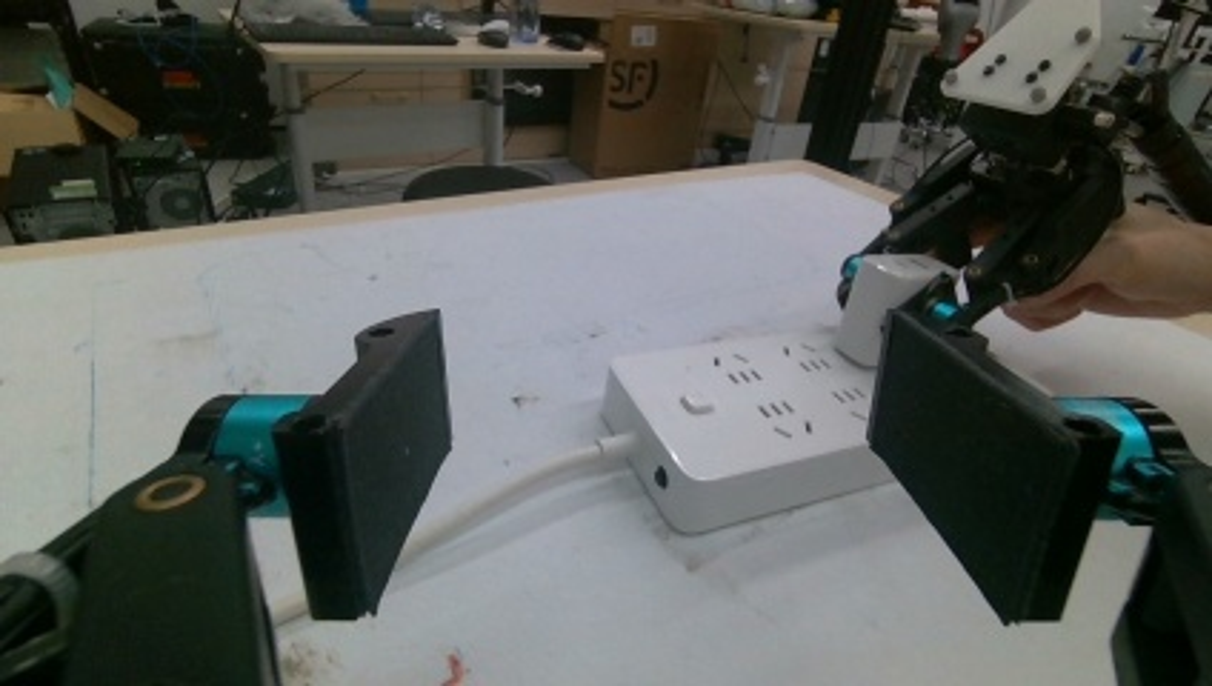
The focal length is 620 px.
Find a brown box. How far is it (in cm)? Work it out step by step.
Pixel: (638, 98)
Opposite edges: (576, 83), (702, 109)
Span in pixels = √((702 - 576)² + (109 - 83)²) = 129 px
True span ≈ 58.6 cm
Distance from the camera = focal length × true span / span in pixels = 620 × 58.6 / 129 = 281.6 cm
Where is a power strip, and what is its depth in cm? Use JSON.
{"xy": [741, 410], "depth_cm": 27.2}
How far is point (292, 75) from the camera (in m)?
1.561
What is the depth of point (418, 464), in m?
0.094
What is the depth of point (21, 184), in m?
1.242
